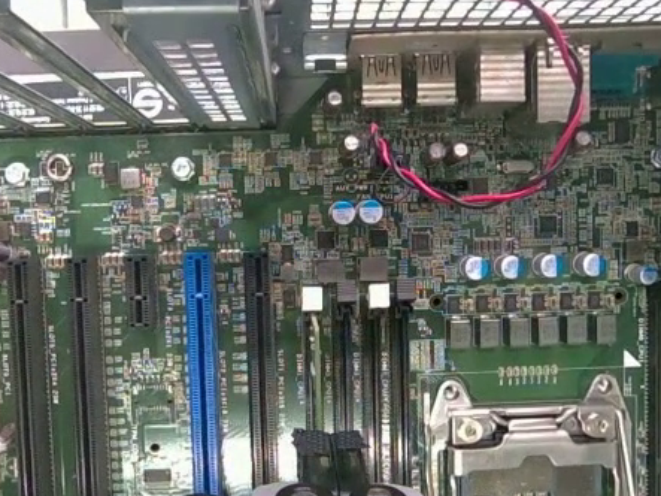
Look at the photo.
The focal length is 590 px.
Which sits in front relative to the camera, the silver processor socket seen at column 530, row 445 or the spot at pixel column 44, row 79? Answer: the spot at pixel column 44, row 79
So how far away from us is the spot at pixel column 63, row 199 in this picture? Answer: 8.0 inches
Compare the depth of the spot at pixel column 649, row 15 and the spot at pixel column 235, row 215. Which is farther? Answer: the spot at pixel column 235, row 215
How far are the spot at pixel column 44, row 79 and the silver processor socket seen at column 530, row 445 from each other? Answer: 7.5 inches
Looking at this photo, what's the depth of the spot at pixel column 599, row 153? Answer: 8.5 inches
Checking: how far is the spot at pixel column 506, row 448 from my camera right now? Answer: 8.1 inches
